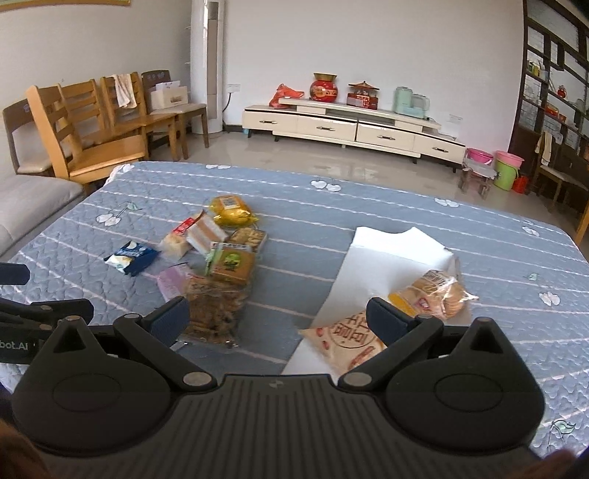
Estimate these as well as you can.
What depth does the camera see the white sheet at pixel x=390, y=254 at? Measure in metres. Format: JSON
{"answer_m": 0.37}

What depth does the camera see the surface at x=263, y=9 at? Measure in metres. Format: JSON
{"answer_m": 2.26}

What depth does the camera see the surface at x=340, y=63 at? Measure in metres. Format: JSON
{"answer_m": 2.41}

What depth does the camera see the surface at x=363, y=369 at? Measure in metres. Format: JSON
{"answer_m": 0.06}

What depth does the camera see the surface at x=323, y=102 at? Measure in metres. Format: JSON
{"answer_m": 2.56}

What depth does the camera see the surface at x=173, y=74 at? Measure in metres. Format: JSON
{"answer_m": 2.38}

